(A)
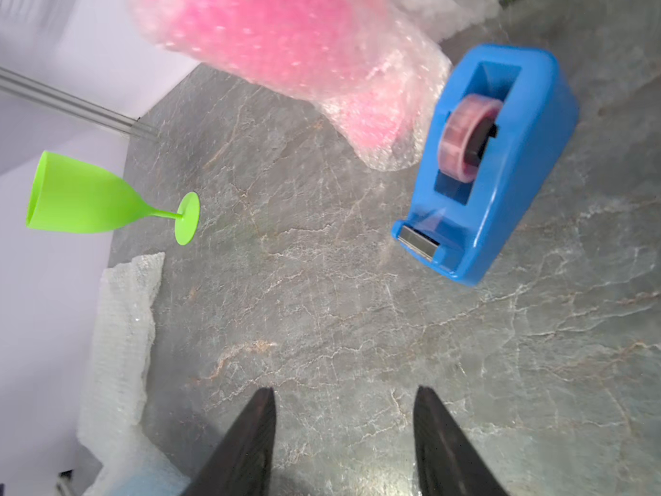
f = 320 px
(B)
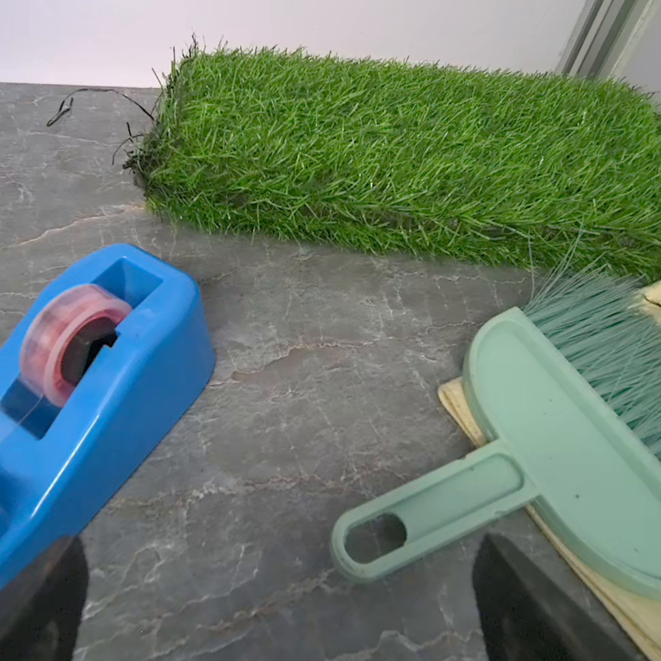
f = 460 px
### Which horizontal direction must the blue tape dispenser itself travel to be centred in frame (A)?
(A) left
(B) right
A

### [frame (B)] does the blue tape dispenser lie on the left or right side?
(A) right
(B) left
B

